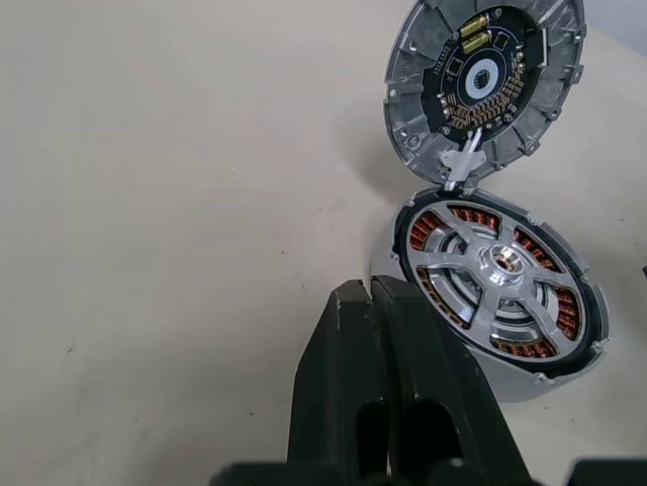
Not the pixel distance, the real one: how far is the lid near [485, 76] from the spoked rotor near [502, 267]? 8.3 cm
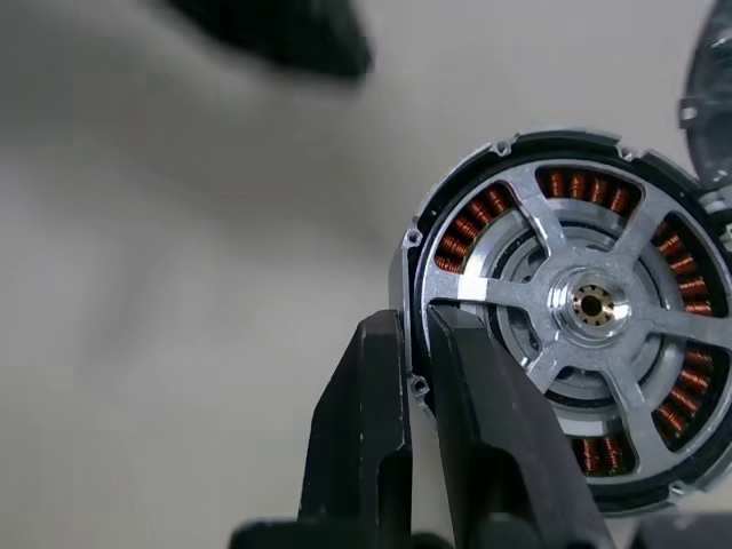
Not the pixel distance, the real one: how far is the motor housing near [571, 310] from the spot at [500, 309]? 1.5 cm
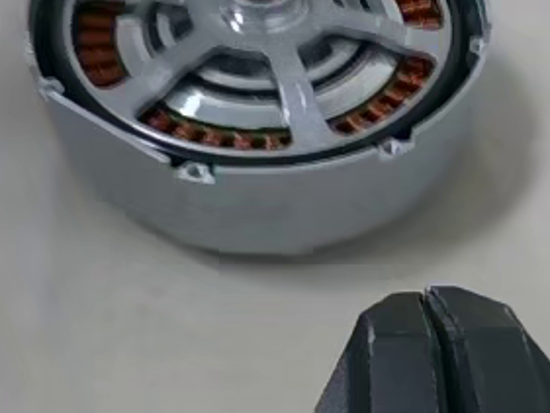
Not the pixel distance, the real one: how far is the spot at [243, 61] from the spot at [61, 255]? 5.6 cm
